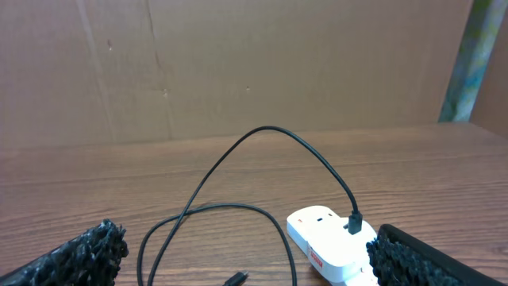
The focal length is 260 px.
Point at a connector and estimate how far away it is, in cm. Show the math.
Position in the image: (355, 218)
Endpoints: (355, 213), (355, 233)
Span in the image = 233 - 213 = 20 px
Real span ~ 2.1 cm
Distance = focal length * real span / span in the image = 260 * 2.1 / 20 = 27.3 cm
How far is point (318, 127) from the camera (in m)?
0.626
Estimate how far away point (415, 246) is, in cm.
7.4
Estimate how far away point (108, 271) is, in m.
0.084
